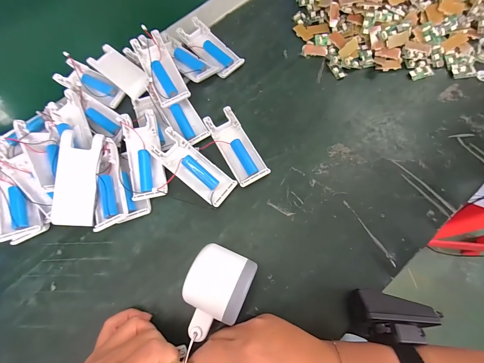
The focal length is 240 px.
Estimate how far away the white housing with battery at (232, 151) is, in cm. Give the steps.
Edges: (223, 108), (263, 177)
Real span ~ 9.9 cm
Apparent span = sqrt((263 - 223)**2 + (177 - 108)**2) = 80 px
Depth = focal length * real span / apparent span = 240 * 9.9 / 80 = 29.7 cm
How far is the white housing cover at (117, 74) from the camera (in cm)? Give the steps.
Edges: (89, 57), (139, 97)
Real span ~ 8.9 cm
Apparent span = sqrt((139 - 89)**2 + (97 - 57)**2) = 64 px
Depth = focal length * real span / apparent span = 240 * 8.9 / 64 = 33.4 cm
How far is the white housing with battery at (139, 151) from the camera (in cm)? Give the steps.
Edges: (145, 111), (158, 196)
Real span ~ 10.3 cm
Apparent span = sqrt((158 - 145)**2 + (196 - 111)**2) = 86 px
Depth = focal length * real span / apparent span = 240 * 10.3 / 86 = 28.7 cm
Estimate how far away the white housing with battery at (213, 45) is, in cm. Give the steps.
Edges: (177, 28), (228, 76)
Real span ~ 10.0 cm
Apparent span = sqrt((228 - 177)**2 + (76 - 28)**2) = 70 px
Depth = focal length * real span / apparent span = 240 * 10.0 / 70 = 34.3 cm
